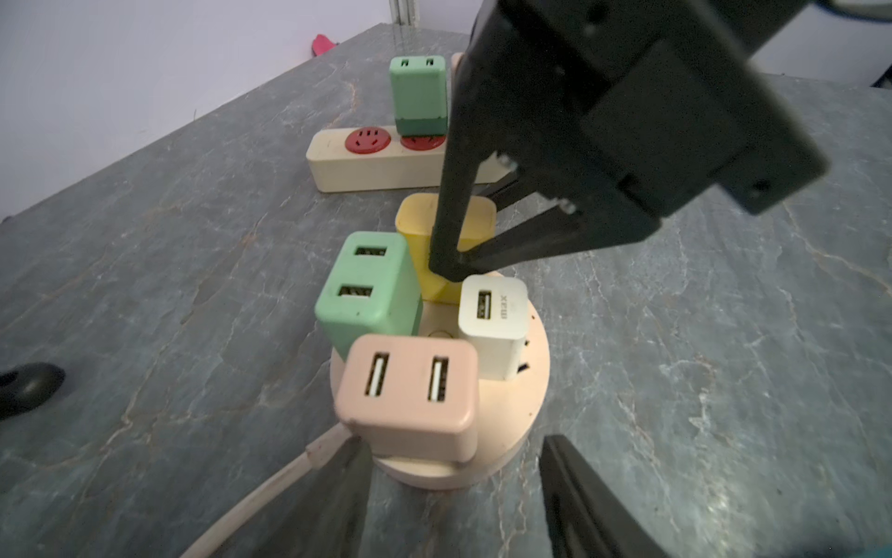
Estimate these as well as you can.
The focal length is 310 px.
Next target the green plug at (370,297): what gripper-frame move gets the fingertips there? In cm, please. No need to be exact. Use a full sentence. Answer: For the tool tip to get to the green plug at (370,297), move it 3 centimetres left, 4 centimetres up and 2 centimetres forward.
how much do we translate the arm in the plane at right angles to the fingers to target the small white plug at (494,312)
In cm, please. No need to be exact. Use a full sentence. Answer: To face the small white plug at (494,312) head-on, the hand should translate 2 centimetres right and 3 centimetres up.
